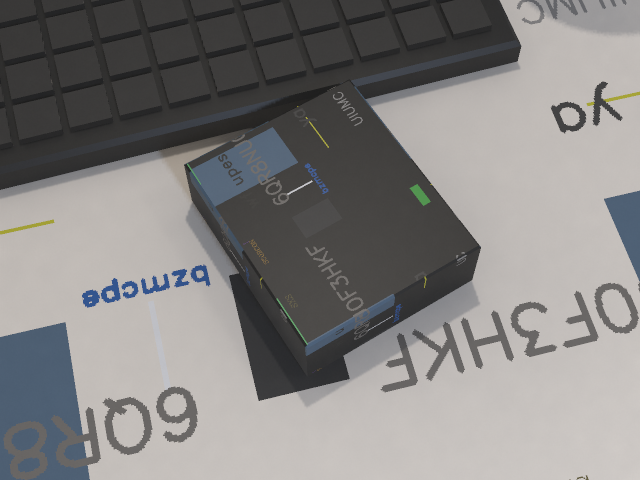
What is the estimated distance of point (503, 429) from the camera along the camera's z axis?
0.364 meters

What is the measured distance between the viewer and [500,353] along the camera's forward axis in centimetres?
37.7

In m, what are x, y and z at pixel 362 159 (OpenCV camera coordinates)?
(0.015, -0.029, 0.383)

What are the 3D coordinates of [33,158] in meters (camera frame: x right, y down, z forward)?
(-0.106, -0.030, 0.399)

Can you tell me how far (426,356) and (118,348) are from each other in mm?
108

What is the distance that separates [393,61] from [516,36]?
5.1 centimetres

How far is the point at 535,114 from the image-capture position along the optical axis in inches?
16.69

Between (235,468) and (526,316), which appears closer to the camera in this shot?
(235,468)

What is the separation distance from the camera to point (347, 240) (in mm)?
367

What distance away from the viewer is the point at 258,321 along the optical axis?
38.3 cm

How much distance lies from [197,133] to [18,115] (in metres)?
0.067

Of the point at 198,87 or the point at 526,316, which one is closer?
the point at 526,316

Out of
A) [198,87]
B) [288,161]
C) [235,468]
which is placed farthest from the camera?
[198,87]

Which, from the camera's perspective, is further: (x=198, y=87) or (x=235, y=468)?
(x=198, y=87)

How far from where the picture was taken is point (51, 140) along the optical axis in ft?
1.322

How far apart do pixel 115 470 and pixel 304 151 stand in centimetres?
12.8

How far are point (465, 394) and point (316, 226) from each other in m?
0.077

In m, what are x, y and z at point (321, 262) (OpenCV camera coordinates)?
(0.001, 0.008, 0.364)

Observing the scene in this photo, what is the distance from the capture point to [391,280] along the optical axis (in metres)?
0.360

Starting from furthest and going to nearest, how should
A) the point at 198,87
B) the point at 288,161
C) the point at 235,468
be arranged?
the point at 198,87 → the point at 288,161 → the point at 235,468

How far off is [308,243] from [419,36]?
0.348 ft

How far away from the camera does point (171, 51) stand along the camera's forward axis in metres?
0.418

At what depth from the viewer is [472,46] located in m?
0.422
